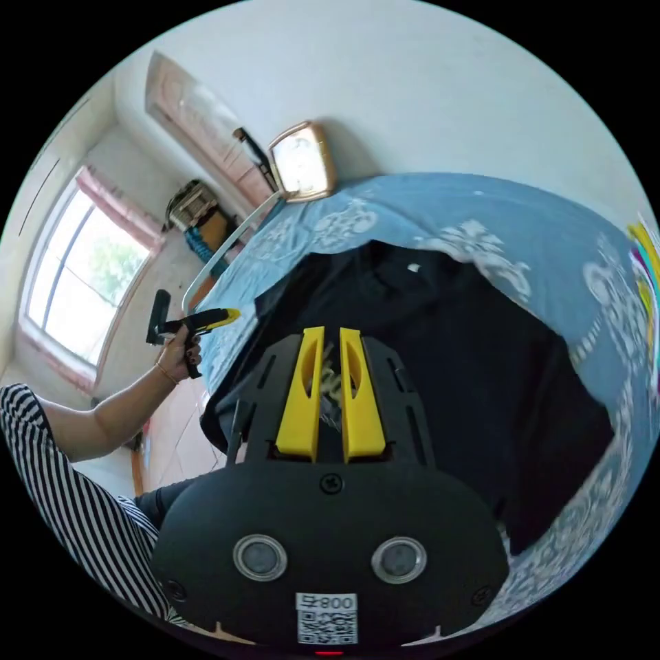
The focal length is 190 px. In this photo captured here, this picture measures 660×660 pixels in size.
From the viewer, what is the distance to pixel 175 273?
2.04 meters

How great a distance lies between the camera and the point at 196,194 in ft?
4.24

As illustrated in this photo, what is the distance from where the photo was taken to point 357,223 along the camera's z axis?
0.56 meters

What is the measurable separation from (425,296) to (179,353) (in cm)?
47.1

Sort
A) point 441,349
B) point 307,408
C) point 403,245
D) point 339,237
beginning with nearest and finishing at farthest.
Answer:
point 307,408
point 441,349
point 403,245
point 339,237

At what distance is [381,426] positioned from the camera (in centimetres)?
6.6

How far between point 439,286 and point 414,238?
0.562ft

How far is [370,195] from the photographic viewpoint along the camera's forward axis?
60.3 cm

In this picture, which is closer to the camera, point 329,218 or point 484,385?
point 484,385

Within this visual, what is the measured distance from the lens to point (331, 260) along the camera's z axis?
0.52 m

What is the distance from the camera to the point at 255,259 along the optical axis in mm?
803

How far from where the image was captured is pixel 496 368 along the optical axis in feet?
0.77

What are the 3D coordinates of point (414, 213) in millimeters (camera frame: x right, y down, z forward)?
(240, -350, 465)

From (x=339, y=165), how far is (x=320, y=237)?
0.41 m

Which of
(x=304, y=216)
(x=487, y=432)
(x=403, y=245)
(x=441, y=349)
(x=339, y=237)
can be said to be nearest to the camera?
(x=487, y=432)

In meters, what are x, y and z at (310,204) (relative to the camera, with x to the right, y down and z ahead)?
(-0.100, -0.619, 0.797)

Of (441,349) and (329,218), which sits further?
(329,218)

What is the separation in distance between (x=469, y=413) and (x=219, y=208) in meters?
2.49

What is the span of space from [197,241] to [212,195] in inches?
20.86

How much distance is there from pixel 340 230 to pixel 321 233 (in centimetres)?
8.5

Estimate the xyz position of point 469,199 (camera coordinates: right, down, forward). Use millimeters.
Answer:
(403, -390, 389)

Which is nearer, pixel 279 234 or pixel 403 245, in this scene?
pixel 403 245

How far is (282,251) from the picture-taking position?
0.71 m
